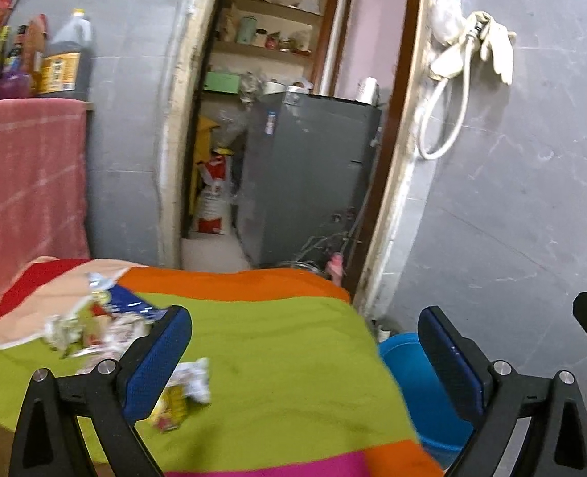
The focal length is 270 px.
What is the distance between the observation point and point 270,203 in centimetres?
114.4

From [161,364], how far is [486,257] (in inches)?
32.36

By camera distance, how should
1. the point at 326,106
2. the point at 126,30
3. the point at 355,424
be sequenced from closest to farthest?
the point at 355,424
the point at 126,30
the point at 326,106

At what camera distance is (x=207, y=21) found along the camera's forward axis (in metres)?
0.522

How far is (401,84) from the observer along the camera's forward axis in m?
0.786

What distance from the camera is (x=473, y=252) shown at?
0.693 meters

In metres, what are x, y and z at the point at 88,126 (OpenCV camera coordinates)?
(-0.517, -0.274, 0.498)

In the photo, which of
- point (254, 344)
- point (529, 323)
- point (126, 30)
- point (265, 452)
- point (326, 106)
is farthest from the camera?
point (326, 106)

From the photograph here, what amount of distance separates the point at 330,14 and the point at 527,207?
1888mm

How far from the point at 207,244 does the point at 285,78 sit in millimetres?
1316

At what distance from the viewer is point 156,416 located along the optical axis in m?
0.159

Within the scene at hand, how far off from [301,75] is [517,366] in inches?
82.52

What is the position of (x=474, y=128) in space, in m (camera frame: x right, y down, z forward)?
(0.562, -0.341, 0.665)

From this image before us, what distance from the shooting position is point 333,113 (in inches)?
41.73

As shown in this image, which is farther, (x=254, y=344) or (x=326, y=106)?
(x=326, y=106)

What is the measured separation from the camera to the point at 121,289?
0.896 feet

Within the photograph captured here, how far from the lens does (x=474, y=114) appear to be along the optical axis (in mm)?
655

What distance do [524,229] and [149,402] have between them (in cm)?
79.3

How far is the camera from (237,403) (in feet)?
0.643

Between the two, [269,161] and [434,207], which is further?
[269,161]

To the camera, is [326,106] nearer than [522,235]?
No

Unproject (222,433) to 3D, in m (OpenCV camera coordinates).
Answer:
(-0.056, 0.150, 0.165)

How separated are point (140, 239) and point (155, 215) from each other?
8.4 centimetres
